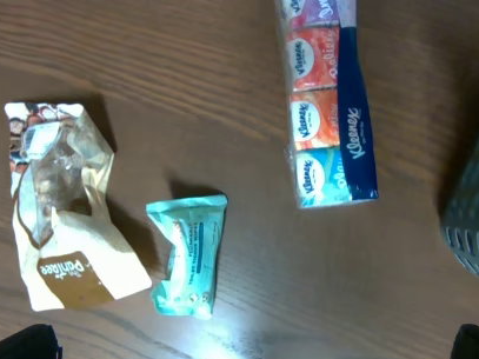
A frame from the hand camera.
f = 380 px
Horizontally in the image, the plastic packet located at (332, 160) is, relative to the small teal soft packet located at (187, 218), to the right.
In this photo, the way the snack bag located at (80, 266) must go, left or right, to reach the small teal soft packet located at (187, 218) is right.
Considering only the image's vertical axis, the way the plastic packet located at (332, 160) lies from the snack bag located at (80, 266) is up.
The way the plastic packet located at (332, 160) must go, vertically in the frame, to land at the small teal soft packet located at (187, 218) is down.
